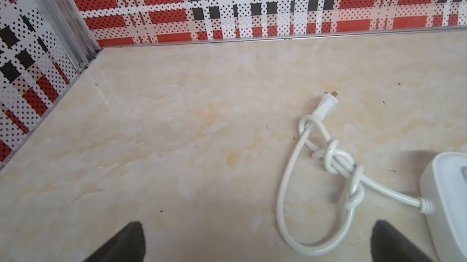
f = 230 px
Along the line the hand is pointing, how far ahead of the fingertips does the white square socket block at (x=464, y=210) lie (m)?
0.057
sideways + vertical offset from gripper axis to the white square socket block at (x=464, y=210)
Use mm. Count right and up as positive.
(155, -56)
